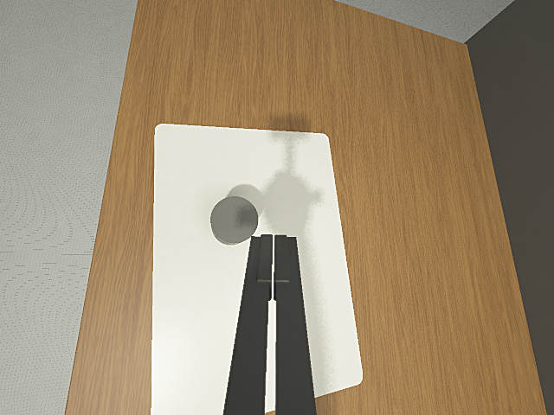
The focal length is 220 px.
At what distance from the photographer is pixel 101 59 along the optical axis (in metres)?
1.196

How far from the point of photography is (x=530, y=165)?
0.476 metres

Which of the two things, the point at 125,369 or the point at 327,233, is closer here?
the point at 125,369

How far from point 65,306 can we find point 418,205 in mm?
1381

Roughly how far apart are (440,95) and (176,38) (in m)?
0.606

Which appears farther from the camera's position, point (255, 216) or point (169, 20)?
point (169, 20)

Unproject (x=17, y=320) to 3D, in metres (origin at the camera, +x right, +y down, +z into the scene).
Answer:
(-1.068, 0.466, 0.896)

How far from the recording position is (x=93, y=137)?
110.6cm

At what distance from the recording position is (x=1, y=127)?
101.3 centimetres

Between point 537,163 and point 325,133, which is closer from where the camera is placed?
point 325,133

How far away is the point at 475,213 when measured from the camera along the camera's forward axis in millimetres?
492

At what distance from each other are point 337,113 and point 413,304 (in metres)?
0.396

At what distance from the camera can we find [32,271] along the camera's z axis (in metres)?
0.939

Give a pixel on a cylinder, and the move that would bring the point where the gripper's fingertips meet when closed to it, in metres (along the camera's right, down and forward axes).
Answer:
[234,220], offset (-0.052, -0.005, 0.144)

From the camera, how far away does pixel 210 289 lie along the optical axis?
31.7 cm

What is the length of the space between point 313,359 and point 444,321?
27.3 cm

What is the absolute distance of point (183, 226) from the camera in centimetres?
32.5

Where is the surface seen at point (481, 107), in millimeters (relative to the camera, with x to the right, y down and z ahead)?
(540, -264, 573)
